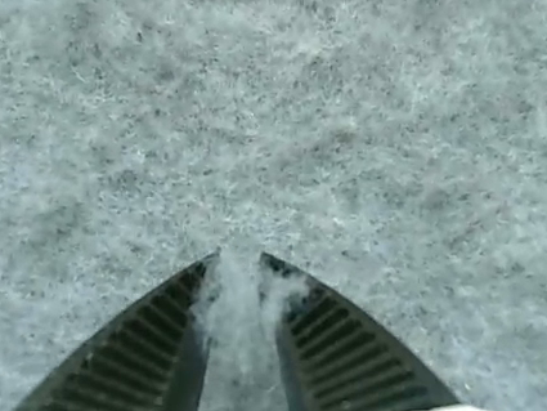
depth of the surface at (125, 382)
9.4 cm.
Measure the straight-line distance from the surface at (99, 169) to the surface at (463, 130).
8.9 cm.
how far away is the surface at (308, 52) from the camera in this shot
14.3 cm.
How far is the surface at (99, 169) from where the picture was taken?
13.9 cm.
